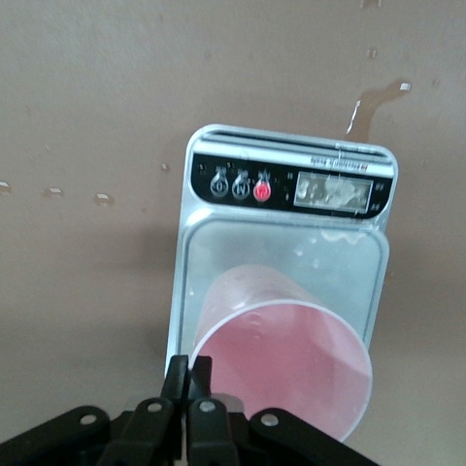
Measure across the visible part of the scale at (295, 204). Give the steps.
Actual size ≈ 14.9 cm
Opposite edges: (178, 241), (387, 260)
Apparent size = √((387 − 178)² + (260 − 241)²) = 210 px
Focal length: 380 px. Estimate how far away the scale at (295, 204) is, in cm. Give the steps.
Distance from the camera = focal length × actual size / apparent size = 380 × 14.9 / 210 = 27.0 cm
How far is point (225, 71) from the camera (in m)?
0.252
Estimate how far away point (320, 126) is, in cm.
26.8
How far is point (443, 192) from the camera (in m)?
0.290
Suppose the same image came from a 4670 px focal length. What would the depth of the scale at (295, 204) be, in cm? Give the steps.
Distance from the camera = focal length × actual size / apparent size = 4670 × 14.9 / 210 = 331.3 cm
